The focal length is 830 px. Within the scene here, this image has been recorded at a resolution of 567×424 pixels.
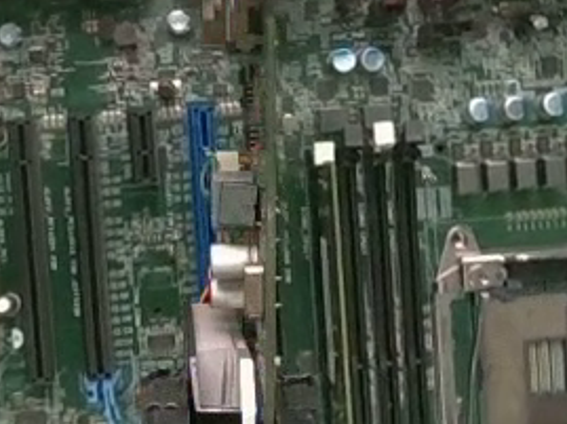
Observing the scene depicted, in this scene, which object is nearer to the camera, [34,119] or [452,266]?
[34,119]

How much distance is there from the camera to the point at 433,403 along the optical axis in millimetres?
303

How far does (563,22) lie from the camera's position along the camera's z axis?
301mm

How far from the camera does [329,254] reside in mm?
292

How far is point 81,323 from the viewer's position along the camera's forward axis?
282mm

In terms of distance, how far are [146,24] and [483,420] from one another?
7.14 inches

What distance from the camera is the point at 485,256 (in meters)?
0.30

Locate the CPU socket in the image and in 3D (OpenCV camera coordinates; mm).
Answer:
[553,363], at (94, 53, 309)

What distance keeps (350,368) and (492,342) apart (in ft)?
0.17

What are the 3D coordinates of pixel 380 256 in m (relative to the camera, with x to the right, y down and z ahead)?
(0.033, 0.015, 0.295)

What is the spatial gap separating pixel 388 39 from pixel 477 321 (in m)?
0.10

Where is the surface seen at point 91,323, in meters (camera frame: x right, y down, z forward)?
(-0.065, 0.038, 0.278)

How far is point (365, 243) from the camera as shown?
0.29 m

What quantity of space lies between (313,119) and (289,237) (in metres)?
0.04

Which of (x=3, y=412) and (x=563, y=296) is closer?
(x=3, y=412)

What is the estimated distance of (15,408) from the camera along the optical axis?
281mm

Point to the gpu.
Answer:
(226,279)

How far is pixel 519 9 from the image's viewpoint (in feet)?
0.97
